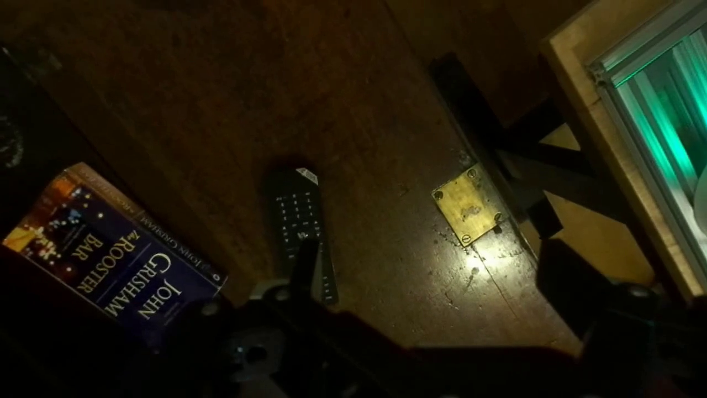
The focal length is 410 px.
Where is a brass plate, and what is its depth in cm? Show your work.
Position in the image: (469, 206)
Endpoints: (455, 178), (487, 230)
Span in pixels = sqrt((487 - 455)^2 + (230 - 178)^2) = 61 px
Actual span: about 7.5 cm
Depth = focal length * actual span / span in pixels = 410 * 7.5 / 61 = 50.4 cm
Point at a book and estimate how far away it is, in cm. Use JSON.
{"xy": [119, 255], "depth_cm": 41.7}
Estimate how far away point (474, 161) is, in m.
0.462
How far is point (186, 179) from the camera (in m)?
0.436
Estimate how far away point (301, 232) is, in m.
0.438
